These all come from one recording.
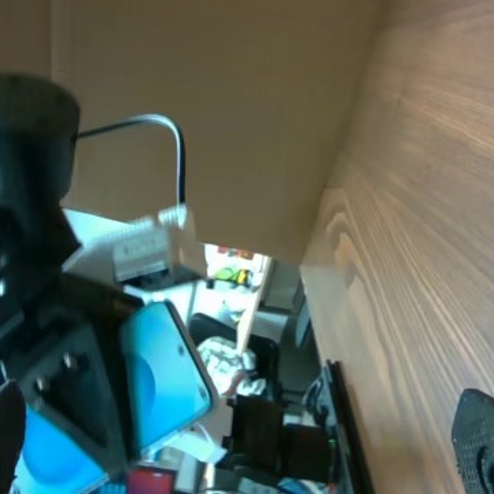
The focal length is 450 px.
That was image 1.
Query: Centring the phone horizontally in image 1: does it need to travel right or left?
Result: Right.
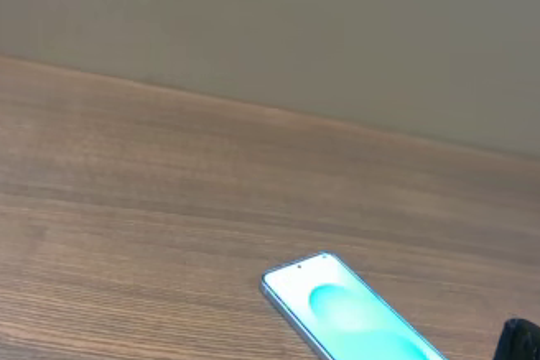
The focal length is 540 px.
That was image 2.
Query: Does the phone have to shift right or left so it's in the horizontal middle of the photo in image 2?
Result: Left.
